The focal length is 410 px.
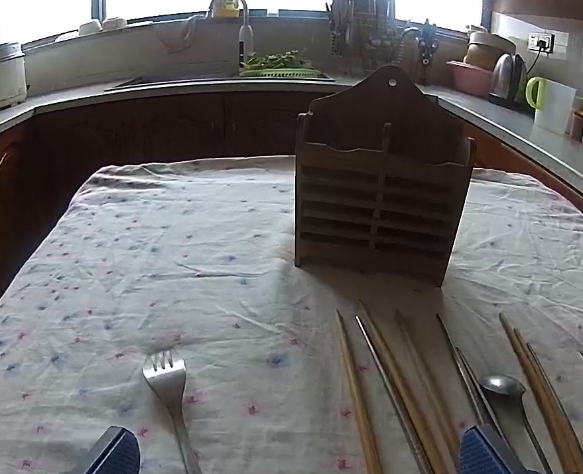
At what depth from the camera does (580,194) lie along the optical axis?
625 millimetres

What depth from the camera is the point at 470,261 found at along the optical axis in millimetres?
408

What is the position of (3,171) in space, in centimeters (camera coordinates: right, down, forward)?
(-92.8, -26.0, 109.0)

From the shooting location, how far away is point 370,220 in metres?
0.351

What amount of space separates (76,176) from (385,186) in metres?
1.372

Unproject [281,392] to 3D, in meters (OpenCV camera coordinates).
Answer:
(-0.007, 0.098, 0.247)

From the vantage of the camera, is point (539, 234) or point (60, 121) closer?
point (539, 234)

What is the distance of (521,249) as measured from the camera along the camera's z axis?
0.442m

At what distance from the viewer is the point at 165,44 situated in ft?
5.454

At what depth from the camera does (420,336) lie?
0.985ft

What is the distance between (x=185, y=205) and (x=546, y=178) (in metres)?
0.703

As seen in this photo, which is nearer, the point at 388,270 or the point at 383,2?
the point at 388,270

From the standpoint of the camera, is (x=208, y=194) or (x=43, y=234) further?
(x=43, y=234)

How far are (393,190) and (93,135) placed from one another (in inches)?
51.18

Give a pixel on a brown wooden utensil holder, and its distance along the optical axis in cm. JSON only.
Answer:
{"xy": [377, 196], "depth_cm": 33.9}

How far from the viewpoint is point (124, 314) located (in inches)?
12.17

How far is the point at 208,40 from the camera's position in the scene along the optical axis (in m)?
1.669

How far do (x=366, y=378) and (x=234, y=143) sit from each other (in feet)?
4.009

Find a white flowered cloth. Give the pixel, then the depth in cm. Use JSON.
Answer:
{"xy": [184, 249], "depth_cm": 40.2}
